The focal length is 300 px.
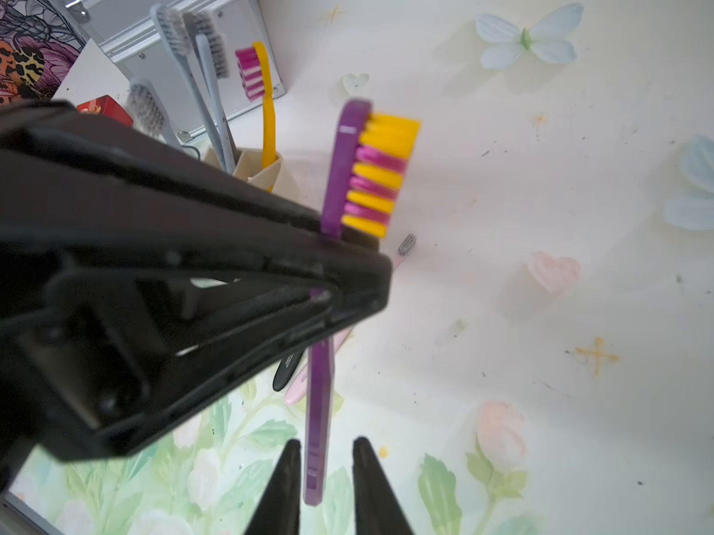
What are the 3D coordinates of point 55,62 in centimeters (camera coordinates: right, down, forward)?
(-62.0, -39.3, 56.6)

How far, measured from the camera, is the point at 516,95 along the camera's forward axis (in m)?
0.341

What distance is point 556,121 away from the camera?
0.322 m

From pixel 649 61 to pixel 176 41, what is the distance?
41.9 centimetres

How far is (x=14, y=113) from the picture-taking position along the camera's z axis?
55 mm

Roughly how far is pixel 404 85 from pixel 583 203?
222mm

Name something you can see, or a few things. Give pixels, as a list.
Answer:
- toothbrush holder (262, 174)

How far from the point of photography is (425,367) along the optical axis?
0.845 feet

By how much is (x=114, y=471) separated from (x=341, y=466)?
0.229m

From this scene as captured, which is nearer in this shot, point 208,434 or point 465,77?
point 208,434

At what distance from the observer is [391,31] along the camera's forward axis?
1.339 feet

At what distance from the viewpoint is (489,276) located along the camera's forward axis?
0.910ft

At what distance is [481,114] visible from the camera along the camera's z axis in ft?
1.113

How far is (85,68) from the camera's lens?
0.526 m

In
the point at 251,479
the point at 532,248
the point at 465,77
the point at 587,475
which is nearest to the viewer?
the point at 587,475

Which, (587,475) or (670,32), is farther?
(670,32)

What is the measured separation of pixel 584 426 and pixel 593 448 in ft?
0.044

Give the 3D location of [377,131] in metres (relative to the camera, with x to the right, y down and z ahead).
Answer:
(0.004, -0.029, 0.071)
